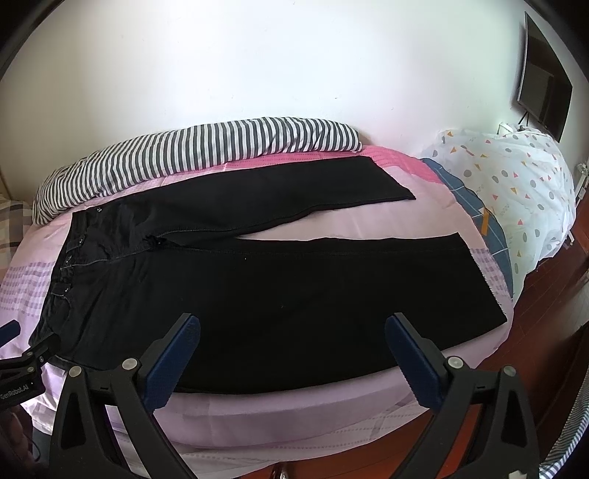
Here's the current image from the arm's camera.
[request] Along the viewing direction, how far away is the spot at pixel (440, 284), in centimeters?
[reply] Approximately 27 centimeters.
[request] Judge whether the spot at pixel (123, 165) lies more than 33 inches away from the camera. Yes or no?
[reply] no
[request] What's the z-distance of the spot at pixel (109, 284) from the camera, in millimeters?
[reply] Looks like 253 millimeters.
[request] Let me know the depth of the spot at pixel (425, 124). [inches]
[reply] The depth is 25 inches.
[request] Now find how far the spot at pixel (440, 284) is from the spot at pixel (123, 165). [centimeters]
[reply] I'd say 66 centimeters.
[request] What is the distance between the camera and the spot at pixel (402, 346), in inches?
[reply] 3 inches.
